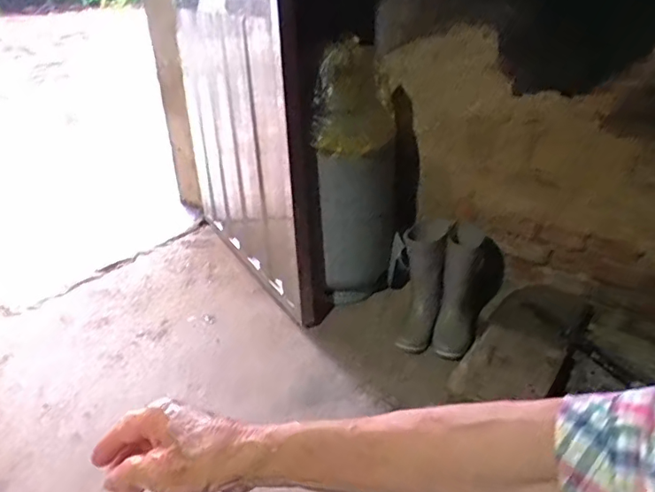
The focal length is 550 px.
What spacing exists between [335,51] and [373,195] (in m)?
0.390

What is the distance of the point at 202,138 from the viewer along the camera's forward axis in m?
1.986

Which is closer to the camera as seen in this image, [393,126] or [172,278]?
[393,126]

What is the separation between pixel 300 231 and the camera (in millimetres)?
1395

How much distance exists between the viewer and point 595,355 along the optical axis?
121.6cm

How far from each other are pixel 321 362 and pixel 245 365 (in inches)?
7.76

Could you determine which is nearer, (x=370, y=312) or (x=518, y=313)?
(x=518, y=313)

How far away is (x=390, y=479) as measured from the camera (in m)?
0.336

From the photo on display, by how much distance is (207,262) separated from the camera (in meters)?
1.855

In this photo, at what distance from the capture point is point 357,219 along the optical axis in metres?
1.482

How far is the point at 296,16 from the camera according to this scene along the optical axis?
1.229m

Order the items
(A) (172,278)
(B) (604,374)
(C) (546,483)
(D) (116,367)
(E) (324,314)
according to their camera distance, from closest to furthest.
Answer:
(C) (546,483)
(B) (604,374)
(D) (116,367)
(E) (324,314)
(A) (172,278)

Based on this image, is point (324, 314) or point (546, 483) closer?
point (546, 483)

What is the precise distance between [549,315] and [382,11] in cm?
128.6

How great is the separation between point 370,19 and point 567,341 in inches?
56.19

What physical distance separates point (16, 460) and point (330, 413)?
2.104 ft

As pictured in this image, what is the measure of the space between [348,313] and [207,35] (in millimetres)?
953

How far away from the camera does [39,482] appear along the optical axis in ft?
3.423

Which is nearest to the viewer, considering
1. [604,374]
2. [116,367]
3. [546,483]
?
[546,483]

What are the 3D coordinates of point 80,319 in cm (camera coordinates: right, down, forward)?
(-70.0, 20.7, 154.6)

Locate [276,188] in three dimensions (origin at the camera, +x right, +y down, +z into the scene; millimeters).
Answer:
(-137, -156, 1476)

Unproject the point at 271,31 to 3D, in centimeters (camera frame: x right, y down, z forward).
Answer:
(-13.1, -50.0, 127.2)

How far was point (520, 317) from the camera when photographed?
4.121 feet
